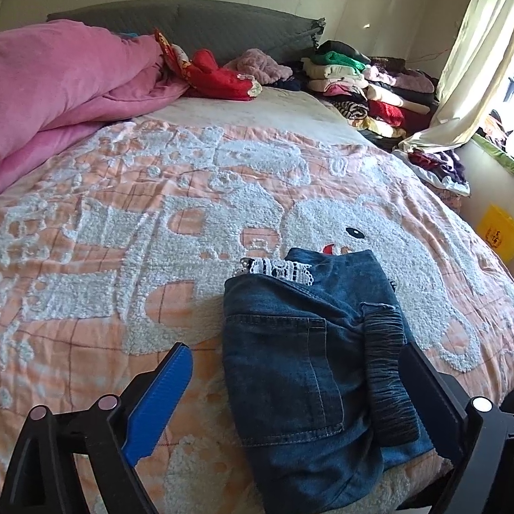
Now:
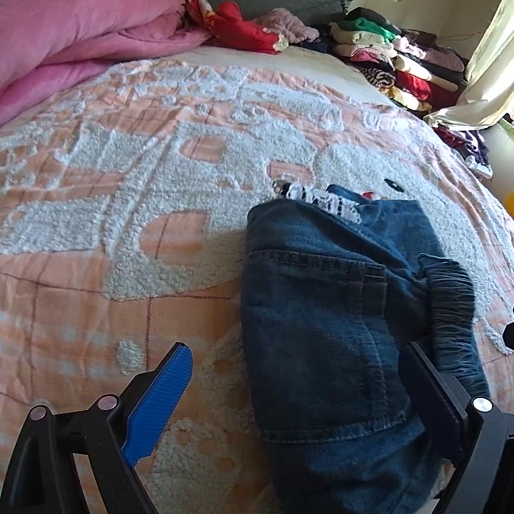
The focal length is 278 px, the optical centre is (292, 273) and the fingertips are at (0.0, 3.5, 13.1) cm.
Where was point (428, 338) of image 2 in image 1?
[362, 370]
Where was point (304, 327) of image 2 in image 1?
[265, 369]
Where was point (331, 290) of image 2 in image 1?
[285, 340]
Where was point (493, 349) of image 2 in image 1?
[449, 369]
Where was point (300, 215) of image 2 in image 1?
[261, 285]
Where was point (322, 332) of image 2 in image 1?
[277, 371]
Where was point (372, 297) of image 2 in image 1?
[316, 343]
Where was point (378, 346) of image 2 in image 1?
[318, 378]
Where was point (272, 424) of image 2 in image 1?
[246, 434]
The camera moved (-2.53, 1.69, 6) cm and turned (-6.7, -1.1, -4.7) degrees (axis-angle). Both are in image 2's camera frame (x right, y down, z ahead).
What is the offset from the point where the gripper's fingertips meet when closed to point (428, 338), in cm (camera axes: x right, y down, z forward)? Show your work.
In image 1: (362, 370)
Lens distortion: too large to triangulate
Depth ≈ 13.9 cm
Right of the camera ≈ 7.7 cm
Down from the camera ≈ 3.6 cm
From the fingertips = (right, down, depth) - fingertips = (7.7, 3.6, 13.9) - (0.0, 3.5, 13.1) = (7.7, 0.1, 0.8) cm
Would the fingertips close on that exact spot? no
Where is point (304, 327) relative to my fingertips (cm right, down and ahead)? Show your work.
In image 1: (265, 369)
Lens distortion: small
Without the rotation = (265, 369) rotated by (6.7, 1.1, 4.7) degrees = (265, 332)
Parallax in x = 265 - 304 = -39 px
Pixels from centre = 265 - 292 = -27 px
Depth = (focal length * move right - pixels from centre * move ahead) / parallax = (278 * (-2.53) - (-27) * 6) / (-39) = (-703.34 - (-162)) / (-39) = -541.34 / (-39) = 13.9 cm
Right of the camera = (x - centre x) * depth / focal length = (304 - 292) * 13.9 / 278 = 0.6 cm
Down from the camera = (y - centre y) * depth / focal length = (327 - 273) * 13.9 / 278 = 2.7 cm
From the fingertips = (right, down, depth) - fingertips = (0.6, 2.7, 13.9) - (0.0, 3.5, 13.1) = (0.6, -0.8, 0.8) cm
Would the fingertips close on that exact spot? maybe
